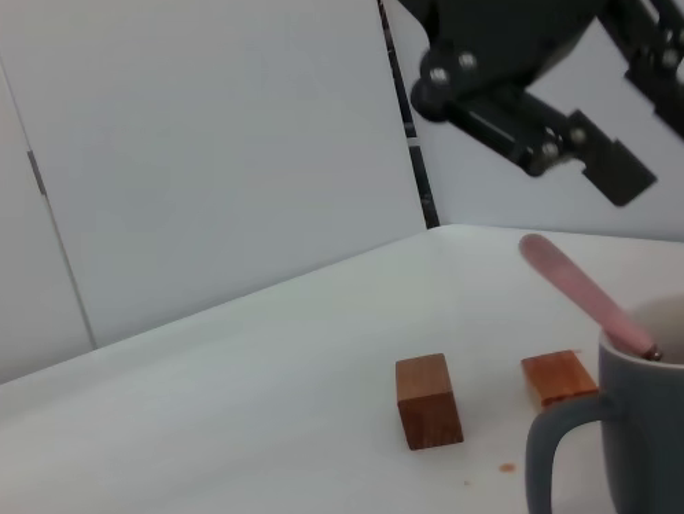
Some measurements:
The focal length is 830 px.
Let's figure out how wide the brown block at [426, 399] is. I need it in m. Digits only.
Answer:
0.03
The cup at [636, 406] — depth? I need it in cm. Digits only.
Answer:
28
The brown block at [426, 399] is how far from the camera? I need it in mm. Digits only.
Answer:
443
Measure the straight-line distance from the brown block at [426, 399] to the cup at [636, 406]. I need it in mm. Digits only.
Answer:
166
